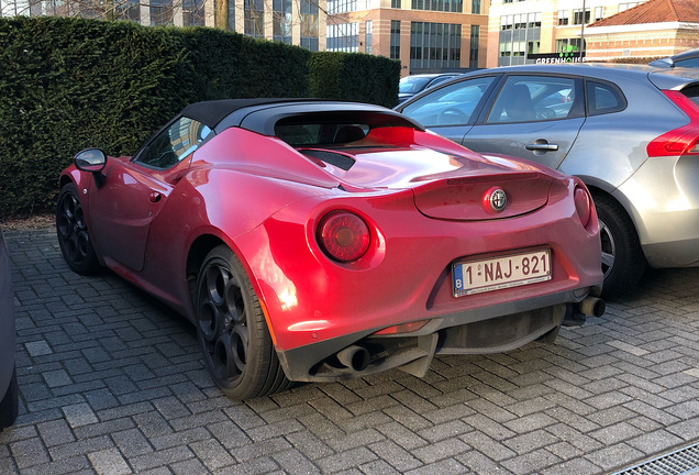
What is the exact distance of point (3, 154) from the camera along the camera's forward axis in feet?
26.1

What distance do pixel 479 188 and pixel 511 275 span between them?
1.37 feet

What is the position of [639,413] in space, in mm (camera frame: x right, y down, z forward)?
(1312, 799, 3494)

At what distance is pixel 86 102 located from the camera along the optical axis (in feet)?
27.5

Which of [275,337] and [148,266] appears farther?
[148,266]

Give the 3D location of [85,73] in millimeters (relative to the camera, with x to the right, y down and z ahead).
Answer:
(-2853, -1774, 8328)

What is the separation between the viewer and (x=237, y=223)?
338cm

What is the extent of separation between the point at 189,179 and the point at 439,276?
58.2 inches

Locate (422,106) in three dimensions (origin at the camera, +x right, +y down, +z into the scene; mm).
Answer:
(628, -1129, 6633)

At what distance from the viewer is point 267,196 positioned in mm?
3328

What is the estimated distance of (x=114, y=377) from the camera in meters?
3.86

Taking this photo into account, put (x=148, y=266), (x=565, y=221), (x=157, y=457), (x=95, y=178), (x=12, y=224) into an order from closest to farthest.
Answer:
(x=157, y=457) < (x=565, y=221) < (x=148, y=266) < (x=95, y=178) < (x=12, y=224)

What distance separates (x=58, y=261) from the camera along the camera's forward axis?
20.9ft

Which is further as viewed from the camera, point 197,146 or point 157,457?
point 197,146

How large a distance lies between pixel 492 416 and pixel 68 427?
1.85 metres

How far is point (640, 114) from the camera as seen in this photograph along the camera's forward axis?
5.02 meters

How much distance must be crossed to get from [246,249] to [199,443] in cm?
83

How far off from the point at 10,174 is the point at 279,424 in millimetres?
5897

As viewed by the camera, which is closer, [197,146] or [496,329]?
[496,329]

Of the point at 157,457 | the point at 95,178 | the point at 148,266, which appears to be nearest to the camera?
the point at 157,457

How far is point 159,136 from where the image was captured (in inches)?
192

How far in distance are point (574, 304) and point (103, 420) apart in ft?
7.44

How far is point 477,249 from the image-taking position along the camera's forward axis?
330 centimetres
